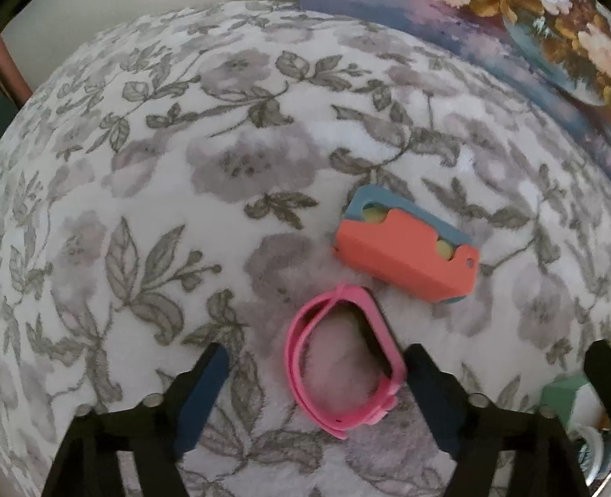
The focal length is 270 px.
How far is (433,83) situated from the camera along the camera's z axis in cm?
17.9

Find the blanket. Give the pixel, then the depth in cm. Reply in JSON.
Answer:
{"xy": [142, 174], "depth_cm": 13.9}

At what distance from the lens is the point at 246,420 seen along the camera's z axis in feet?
0.338

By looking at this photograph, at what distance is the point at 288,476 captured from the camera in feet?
0.306

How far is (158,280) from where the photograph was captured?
0.123 m

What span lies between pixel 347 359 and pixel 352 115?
147mm

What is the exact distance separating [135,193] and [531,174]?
290 mm

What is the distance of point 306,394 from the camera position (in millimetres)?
97

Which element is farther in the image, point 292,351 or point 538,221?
point 538,221

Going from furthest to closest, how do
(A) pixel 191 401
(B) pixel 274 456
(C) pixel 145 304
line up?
(C) pixel 145 304 → (B) pixel 274 456 → (A) pixel 191 401

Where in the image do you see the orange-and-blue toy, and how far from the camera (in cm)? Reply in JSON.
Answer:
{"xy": [406, 250], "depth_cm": 10.9}

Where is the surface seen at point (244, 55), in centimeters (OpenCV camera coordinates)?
(-5.5, -17.4, 18.7)

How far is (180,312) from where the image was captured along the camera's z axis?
0.118 m

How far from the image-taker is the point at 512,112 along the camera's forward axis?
0.587 feet

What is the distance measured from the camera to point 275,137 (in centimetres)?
14.8

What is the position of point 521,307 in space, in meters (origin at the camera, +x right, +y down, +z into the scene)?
(0.133, 0.032, 0.121)

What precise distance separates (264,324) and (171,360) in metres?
0.052

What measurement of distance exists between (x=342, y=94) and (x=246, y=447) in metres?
0.222

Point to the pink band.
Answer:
(343, 364)

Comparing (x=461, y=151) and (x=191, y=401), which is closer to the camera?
(x=191, y=401)
